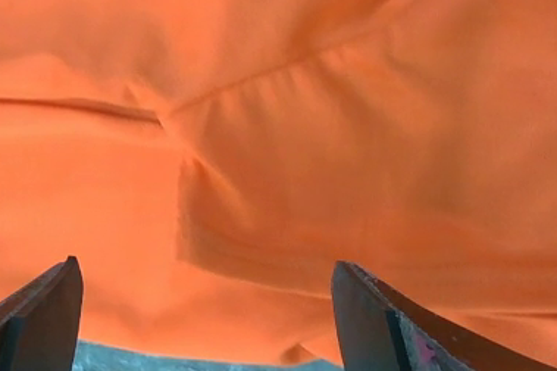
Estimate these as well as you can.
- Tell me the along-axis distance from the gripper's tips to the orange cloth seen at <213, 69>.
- 7.4 centimetres.
